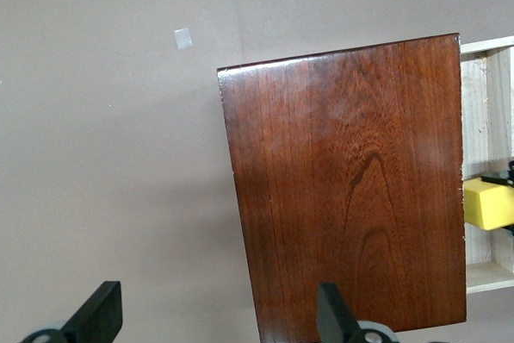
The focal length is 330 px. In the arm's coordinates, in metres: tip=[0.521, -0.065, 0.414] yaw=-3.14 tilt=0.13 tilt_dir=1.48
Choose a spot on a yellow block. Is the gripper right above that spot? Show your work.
Yellow block: pixel (488, 201)
Going straight down, the gripper lands at: (234, 179)
Offset right in the picture ~ 0.318 m
Offset up in the picture ~ -0.044 m
Picture right, in the arm's axes = (cos(yaw), sin(yaw)) = (cos(-3.14), sin(-3.14)) = (-1.000, -0.002)
Picture up, in the arm's axes = (-sin(yaw), cos(yaw)) = (0.002, -1.000)
Move = offset right * picture right + offset up * picture up = 0.318 * (-1.000, -0.002) + (-0.044) * (0.002, -1.000) = (-0.318, 0.043) m
Goal = tip + move = (0.521, -0.065) + (-0.318, 0.043) = (0.203, -0.022) m
Distance to move = sqrt((-0.318)**2 + 0.043**2) = 0.321 m
Lined up (within 0.02 m)? 0.321 >= 0.02, so no
